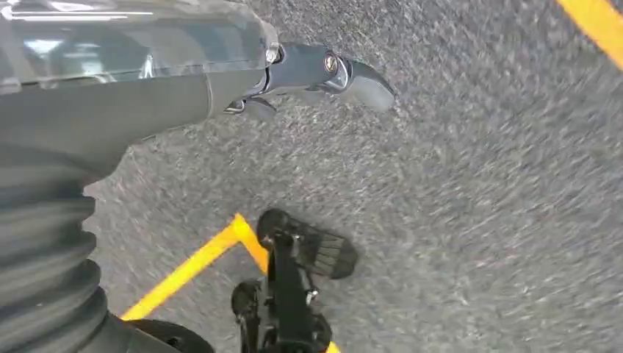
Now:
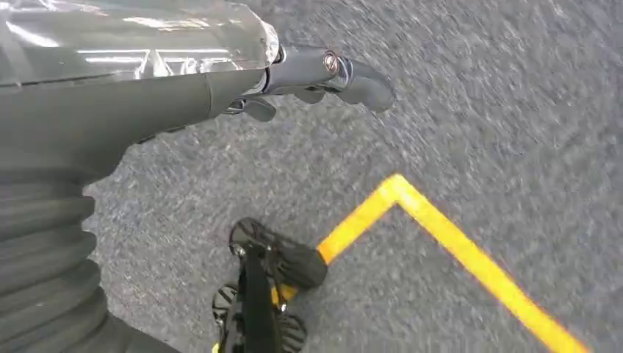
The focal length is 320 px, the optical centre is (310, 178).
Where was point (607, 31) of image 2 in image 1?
out of view
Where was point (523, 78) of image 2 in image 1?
[585, 38]
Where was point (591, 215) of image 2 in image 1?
out of view
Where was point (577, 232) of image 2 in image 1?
out of view
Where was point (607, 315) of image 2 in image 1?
out of view
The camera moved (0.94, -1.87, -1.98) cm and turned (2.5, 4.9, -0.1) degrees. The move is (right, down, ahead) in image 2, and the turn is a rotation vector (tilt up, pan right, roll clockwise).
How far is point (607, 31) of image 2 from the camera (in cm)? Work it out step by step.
Same point in image 1: out of view, so can't triangulate
Estimated depth ≈ 54.4 cm
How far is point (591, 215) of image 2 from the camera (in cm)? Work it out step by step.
Same point in image 1: out of view, so can't triangulate
Estimated depth ≈ 57.7 cm
